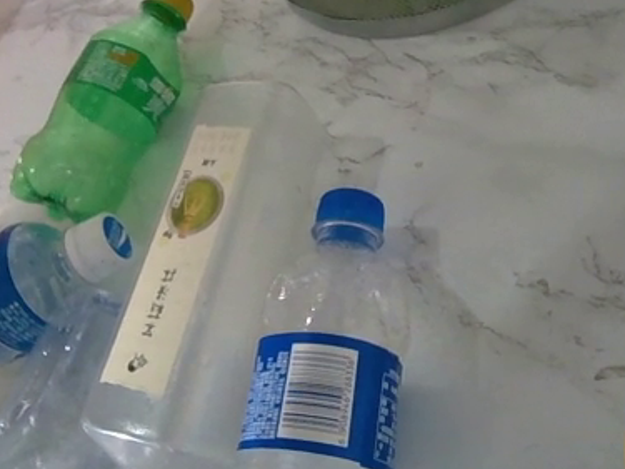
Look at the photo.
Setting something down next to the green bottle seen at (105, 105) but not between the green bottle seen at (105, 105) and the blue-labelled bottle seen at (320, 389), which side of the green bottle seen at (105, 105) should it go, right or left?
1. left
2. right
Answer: 1.
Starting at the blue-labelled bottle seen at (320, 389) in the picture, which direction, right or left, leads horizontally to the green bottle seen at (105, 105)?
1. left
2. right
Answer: 1.
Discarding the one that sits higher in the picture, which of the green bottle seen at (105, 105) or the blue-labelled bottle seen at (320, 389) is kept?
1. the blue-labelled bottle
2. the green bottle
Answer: 1.
